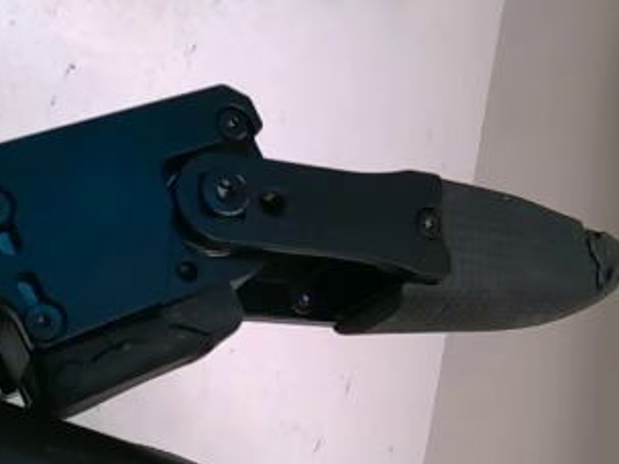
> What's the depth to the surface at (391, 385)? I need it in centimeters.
It's roughly 61.3 cm from the lens.
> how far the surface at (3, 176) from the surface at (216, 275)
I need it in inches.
roughly 1.0 in
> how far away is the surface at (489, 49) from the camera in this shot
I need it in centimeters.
About 84.8 cm from the camera.
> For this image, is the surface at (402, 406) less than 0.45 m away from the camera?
No.
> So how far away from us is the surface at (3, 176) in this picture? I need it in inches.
I'd estimate 3.2 in.
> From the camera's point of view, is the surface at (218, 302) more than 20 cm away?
No.
